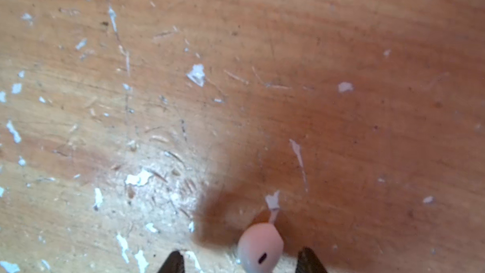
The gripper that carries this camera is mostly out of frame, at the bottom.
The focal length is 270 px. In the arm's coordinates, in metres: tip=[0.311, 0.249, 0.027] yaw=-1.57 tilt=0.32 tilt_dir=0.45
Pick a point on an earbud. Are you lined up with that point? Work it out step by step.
Earbud: at (260, 245)
Where the gripper would land: (240, 256)
Offset right in the picture ≈ 0.007 m
Offset up in the picture ≈ 0.005 m
Picture right, in the arm's axes = (cos(yaw), sin(yaw)) = (cos(-1.57), sin(-1.57)) = (0.001, -1.000)
Picture up, in the arm's axes = (-sin(yaw), cos(yaw)) = (1.000, 0.001)
Move = offset right * picture right + offset up * picture up = 0.007 * (0.001, -1.000) + 0.005 * (1.000, 0.001) = (0.005, -0.007) m
Goal = tip + move = (0.311, 0.249) + (0.005, -0.007) = (0.316, 0.242) m
Length of the move = sqrt(0.005^2 + (-0.007)^2) = 0.009 m
Lined up (within 0.02 m)? 0.009 < 0.02, so yes
